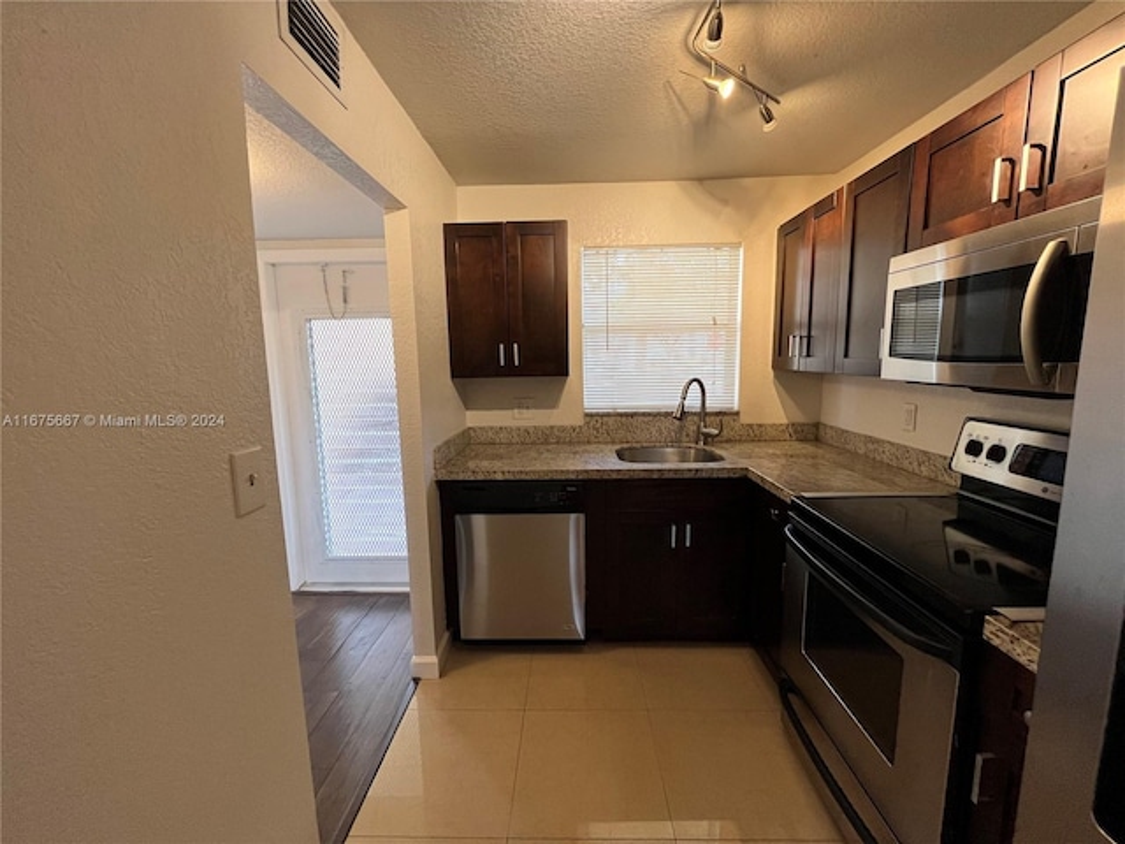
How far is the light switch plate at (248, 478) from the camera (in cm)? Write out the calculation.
Opposite edges: (244, 449), (251, 514)
Real size ≈ 13.0 cm
Size in pixels = √((251 - 244)² + (514 - 449)²) = 65 px
Focal length ≈ 450 px
Depth = focal length · real size / size in pixels = 450 · 13.0 / 65 = 90.0 cm
